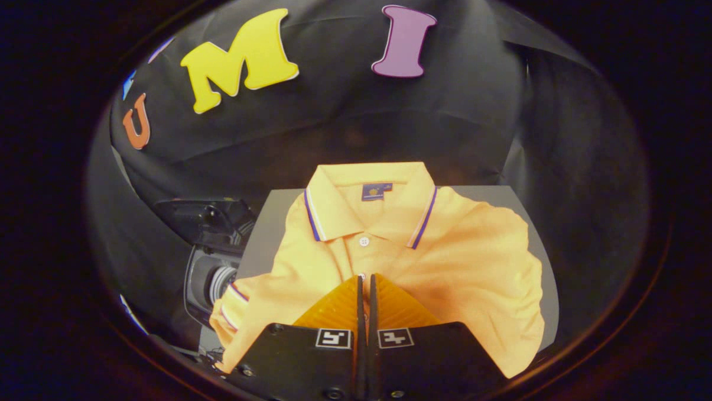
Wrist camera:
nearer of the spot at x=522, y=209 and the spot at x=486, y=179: the spot at x=522, y=209
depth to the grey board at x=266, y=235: 21.9 centimetres
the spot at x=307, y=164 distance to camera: 60.0 centimetres
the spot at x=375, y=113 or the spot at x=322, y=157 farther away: the spot at x=322, y=157
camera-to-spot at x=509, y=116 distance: 32.9 centimetres
